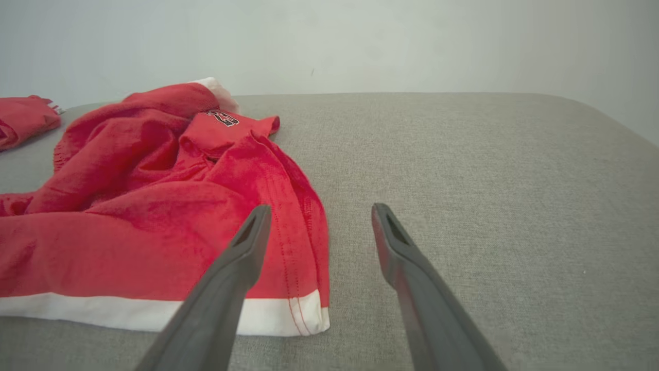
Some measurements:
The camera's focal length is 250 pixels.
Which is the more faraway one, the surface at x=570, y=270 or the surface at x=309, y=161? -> My answer is the surface at x=309, y=161.
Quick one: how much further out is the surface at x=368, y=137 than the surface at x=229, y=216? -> It's 0.108m farther away.
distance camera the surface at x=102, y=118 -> I'd say 0.220m.
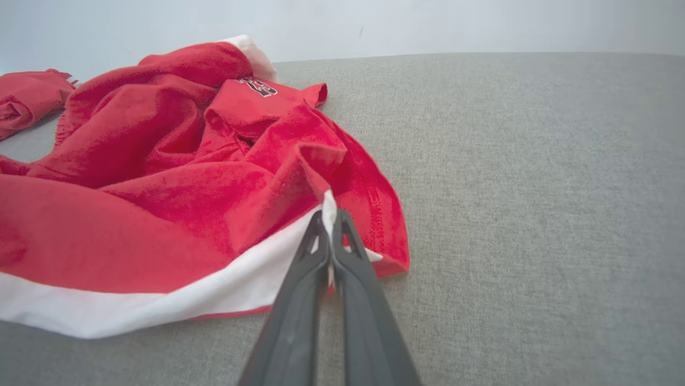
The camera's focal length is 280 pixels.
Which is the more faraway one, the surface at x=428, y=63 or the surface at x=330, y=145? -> My answer is the surface at x=428, y=63.
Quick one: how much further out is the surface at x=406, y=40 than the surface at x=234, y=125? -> It's 0.340m farther away.
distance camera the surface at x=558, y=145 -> I'd say 0.190m.
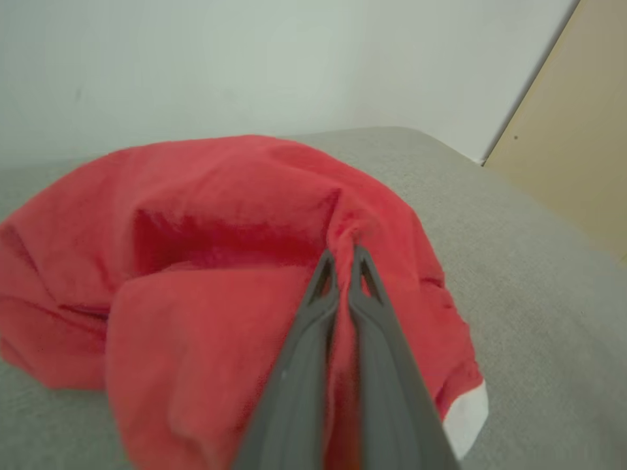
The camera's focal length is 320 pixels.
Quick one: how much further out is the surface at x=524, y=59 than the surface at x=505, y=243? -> It's 0.611m farther away.
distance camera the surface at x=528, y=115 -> I'd say 1.013m.
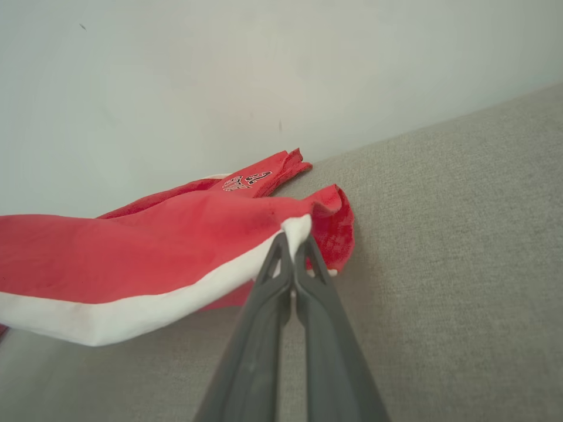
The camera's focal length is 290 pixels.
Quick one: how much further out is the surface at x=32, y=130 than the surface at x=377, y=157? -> It's 0.289m farther away.
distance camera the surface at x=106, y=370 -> I'd say 0.248m.
